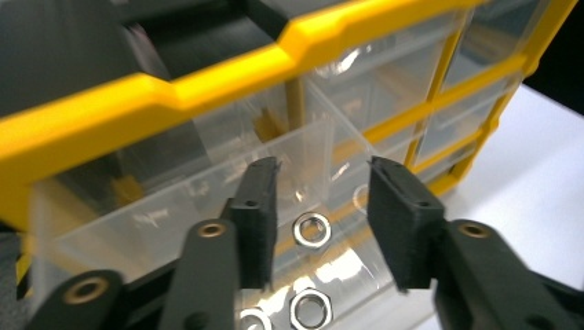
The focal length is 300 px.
Question: Need depth of the spot at pixel <36, 158> from the camera. Give it in mm. Just the number.
Answer: 101

Question: Is the spot at pixel <489, 191> further back in the scene than the spot at pixel <127, 257>?
Answer: yes

Question: The spot at pixel <3, 153> — depth? Give it in mm. Just the number.
Answer: 96

Question: What's the camera's distance to the spot at pixel <343, 32>? Give it in mm. Just the number.
Answer: 138

Question: Estimate the distance between the camera and the spot at pixel <532, 176>. Give it in mm. Just the number.
Answer: 444

